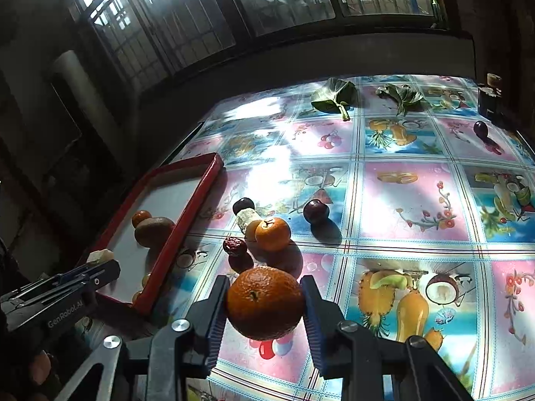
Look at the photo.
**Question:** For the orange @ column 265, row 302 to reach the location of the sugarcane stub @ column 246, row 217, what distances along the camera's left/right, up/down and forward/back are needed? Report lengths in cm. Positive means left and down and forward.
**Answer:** [1.9, -4.1, 16.1]

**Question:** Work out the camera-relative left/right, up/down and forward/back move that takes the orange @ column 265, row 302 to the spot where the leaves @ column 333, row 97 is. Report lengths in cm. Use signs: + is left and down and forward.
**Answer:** [-15.4, -31.5, 35.2]

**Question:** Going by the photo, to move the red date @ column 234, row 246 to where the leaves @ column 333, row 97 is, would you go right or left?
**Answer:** right

